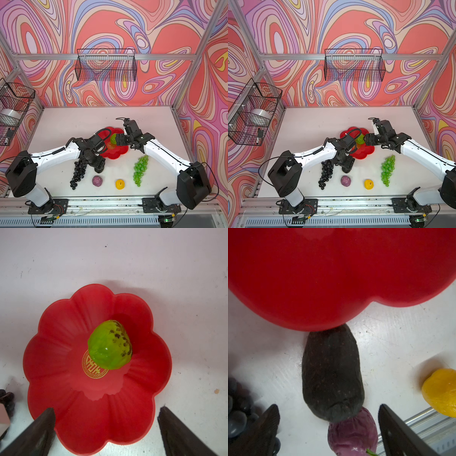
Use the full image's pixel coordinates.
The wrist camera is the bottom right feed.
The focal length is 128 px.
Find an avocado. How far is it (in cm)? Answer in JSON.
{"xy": [331, 374], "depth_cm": 9.5}
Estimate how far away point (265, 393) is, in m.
0.147
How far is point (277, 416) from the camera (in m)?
0.094
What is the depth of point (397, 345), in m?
0.158
